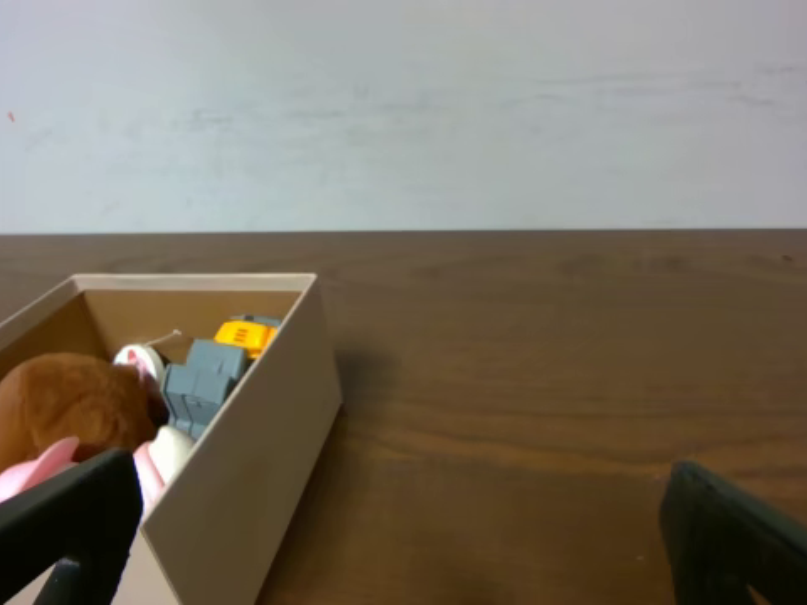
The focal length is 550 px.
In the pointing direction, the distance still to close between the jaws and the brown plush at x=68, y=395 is 16.7 centimetres.
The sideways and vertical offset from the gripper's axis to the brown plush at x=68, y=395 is 17.5 centimetres left and 9.4 centimetres down.
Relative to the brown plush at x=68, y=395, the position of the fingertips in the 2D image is lower.
